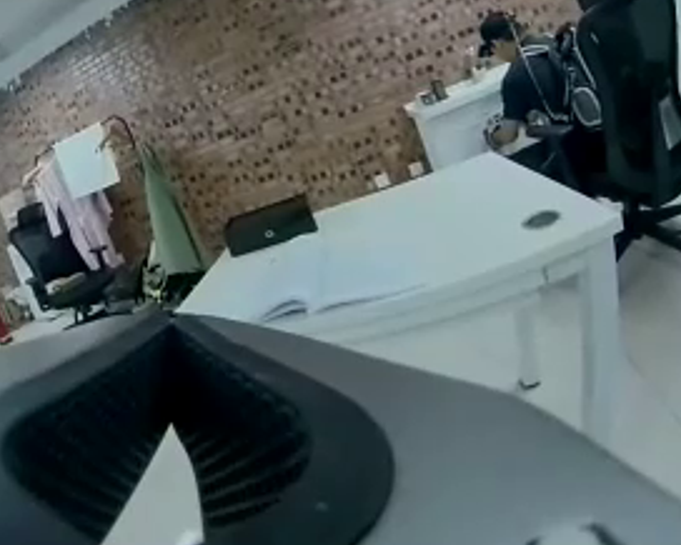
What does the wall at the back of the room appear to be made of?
The wall appears to be made of brick.

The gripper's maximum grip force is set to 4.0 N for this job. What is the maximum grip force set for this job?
The maximum grip force is set to 4.0 N.

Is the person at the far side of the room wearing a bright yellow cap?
No, the cap is dark.

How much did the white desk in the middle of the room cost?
The price of the desk cannot be determined from the photo.

the depth at the book located at x=339, y=298? Measure in metres. Leave out the unit.
0.65

